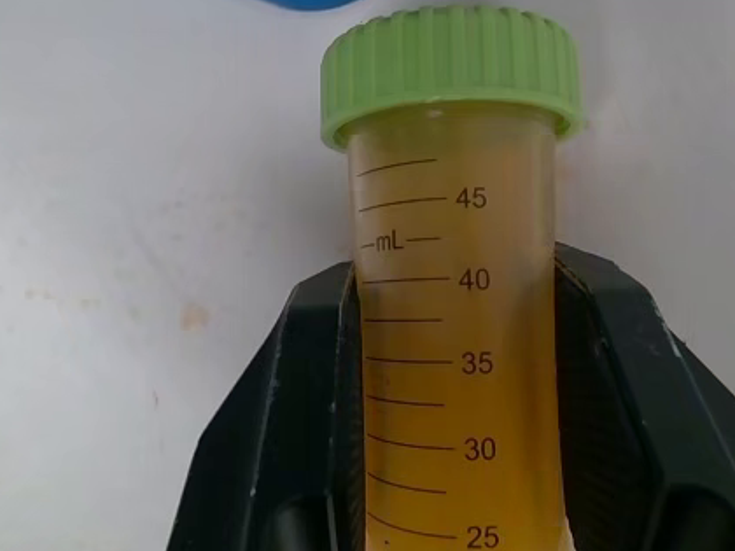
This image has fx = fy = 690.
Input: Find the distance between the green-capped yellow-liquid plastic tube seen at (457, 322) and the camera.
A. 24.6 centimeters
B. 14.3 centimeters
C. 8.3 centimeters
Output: C. 8.3 centimeters
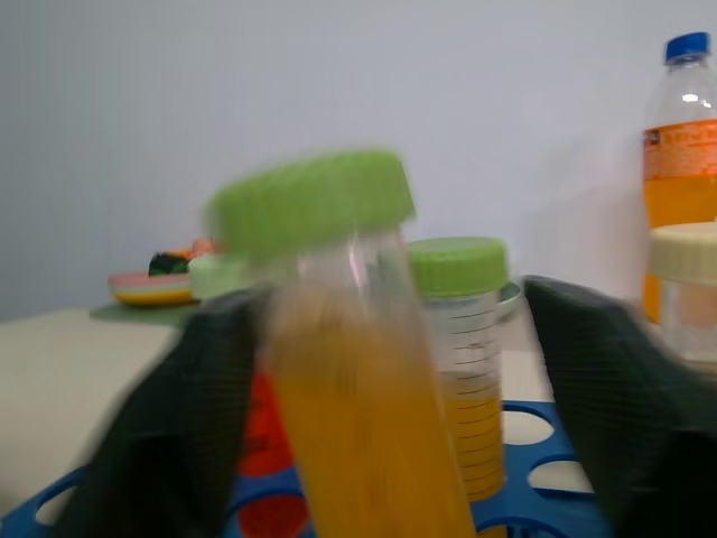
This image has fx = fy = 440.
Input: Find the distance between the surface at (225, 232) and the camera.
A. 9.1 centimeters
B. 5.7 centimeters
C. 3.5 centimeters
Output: A. 9.1 centimeters
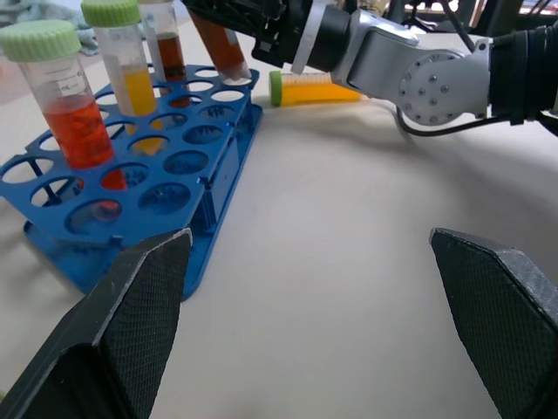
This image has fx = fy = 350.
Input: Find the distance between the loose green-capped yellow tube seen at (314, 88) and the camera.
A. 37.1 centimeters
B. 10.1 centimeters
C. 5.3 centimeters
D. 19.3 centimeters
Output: A. 37.1 centimeters
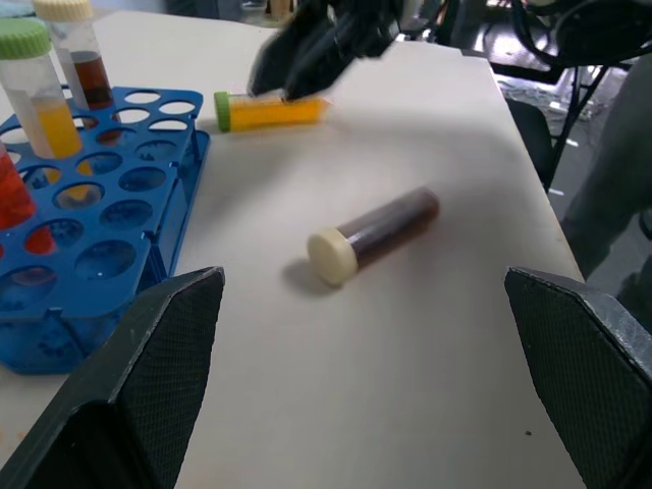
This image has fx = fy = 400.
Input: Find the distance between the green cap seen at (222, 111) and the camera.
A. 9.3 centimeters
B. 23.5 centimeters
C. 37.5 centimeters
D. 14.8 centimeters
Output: C. 37.5 centimeters
